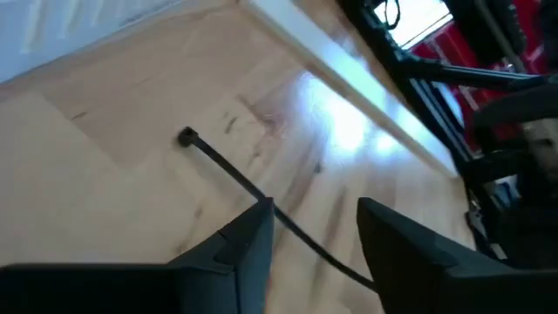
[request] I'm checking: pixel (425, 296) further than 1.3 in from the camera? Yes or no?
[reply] Yes
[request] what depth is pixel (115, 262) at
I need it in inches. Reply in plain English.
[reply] Measured from the camera, pixel (115, 262) is 4.0 in away.
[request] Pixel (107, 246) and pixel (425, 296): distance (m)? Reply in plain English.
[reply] A string stretched from pixel (107, 246) to pixel (425, 296) would measure 0.102 m.
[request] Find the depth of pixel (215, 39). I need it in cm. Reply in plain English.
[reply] Along the camera's viewing axis, pixel (215, 39) is 18.5 cm out.
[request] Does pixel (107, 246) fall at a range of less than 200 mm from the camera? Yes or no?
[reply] Yes
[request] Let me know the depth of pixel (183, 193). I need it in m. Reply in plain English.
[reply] Along the camera's viewing axis, pixel (183, 193) is 0.128 m out.
